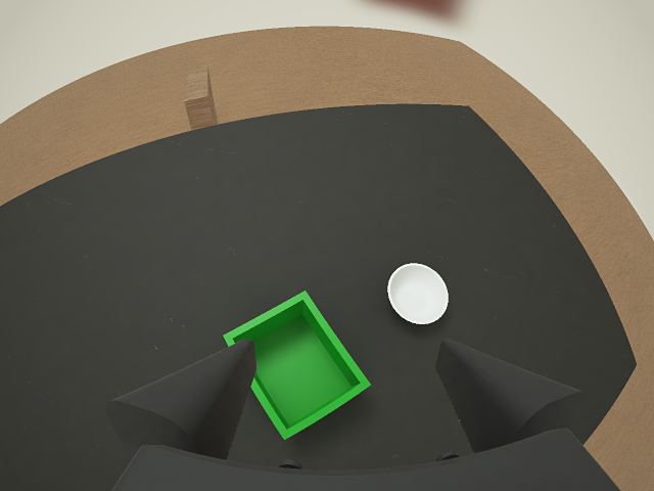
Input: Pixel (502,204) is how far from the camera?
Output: 49.8 cm, roughly.
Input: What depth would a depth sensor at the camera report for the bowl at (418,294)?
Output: The bowl at (418,294) sits about 37.5 cm away.
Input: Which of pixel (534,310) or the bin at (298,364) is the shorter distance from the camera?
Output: The bin at (298,364), it seems.
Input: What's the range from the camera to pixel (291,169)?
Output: It's about 48.6 cm away.
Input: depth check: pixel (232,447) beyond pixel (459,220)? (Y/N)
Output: N
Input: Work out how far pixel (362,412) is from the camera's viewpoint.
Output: Estimated at 29.1 cm.
